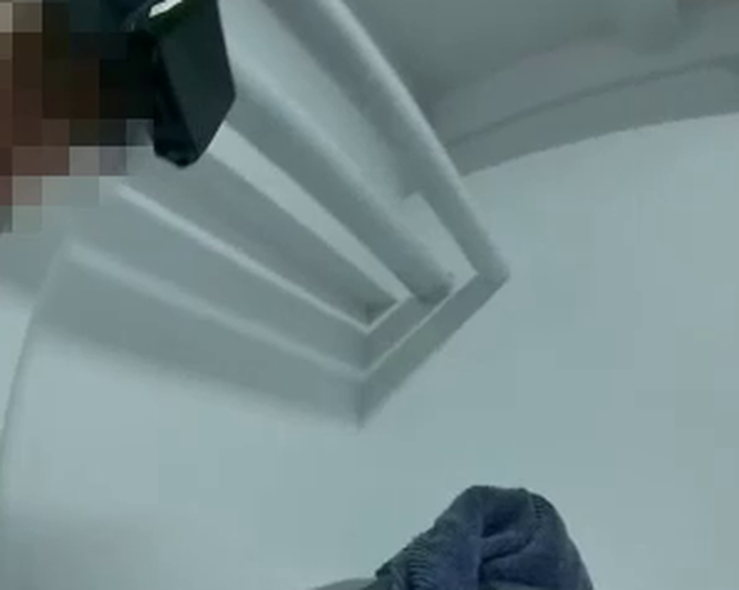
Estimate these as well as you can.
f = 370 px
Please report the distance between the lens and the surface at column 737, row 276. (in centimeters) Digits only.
69.6

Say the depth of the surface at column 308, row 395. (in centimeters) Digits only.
109.7

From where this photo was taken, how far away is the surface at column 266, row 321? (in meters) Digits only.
1.070

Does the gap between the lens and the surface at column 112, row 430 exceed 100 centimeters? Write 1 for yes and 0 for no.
0

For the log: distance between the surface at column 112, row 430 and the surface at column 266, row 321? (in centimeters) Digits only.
49.9

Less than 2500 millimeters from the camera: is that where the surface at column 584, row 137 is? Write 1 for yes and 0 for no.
1

